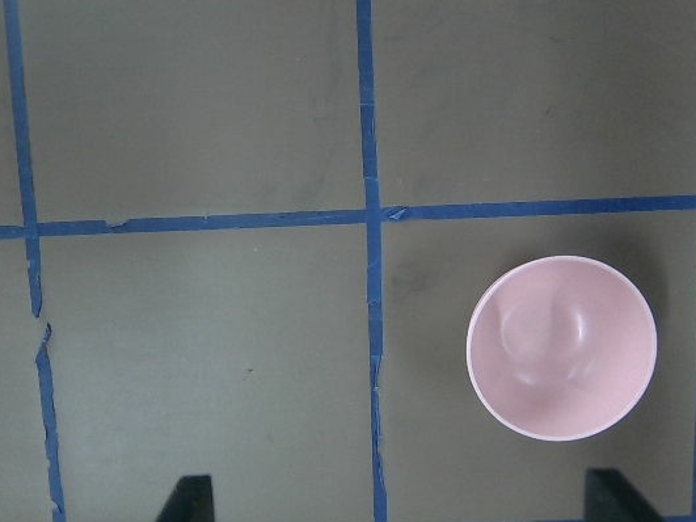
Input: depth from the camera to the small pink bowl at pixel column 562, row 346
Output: About 434 millimetres.
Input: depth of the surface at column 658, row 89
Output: About 415 millimetres.
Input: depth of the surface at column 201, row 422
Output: About 446 millimetres.
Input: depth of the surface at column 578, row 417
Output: About 403 millimetres.
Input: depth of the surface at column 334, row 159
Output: About 424 millimetres.
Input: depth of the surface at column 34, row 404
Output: About 446 millimetres.
